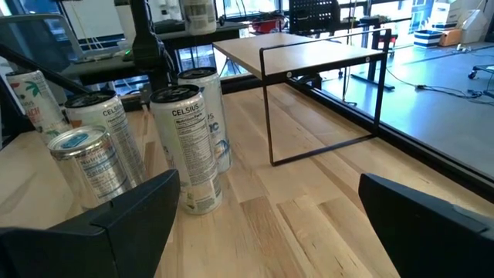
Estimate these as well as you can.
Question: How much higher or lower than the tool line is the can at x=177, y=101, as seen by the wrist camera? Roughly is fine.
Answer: up by 3mm

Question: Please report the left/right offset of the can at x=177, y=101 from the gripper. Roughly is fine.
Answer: left by 85mm

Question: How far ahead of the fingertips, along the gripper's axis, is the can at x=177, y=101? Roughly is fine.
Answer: around 151mm

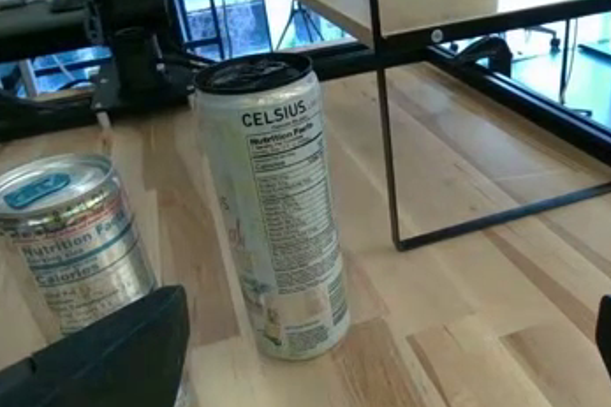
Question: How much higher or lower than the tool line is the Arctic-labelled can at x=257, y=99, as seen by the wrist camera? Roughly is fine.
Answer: up by 19mm

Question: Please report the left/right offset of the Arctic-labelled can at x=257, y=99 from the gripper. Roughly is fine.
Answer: left by 50mm

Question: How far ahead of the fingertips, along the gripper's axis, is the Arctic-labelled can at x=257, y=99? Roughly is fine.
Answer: around 144mm

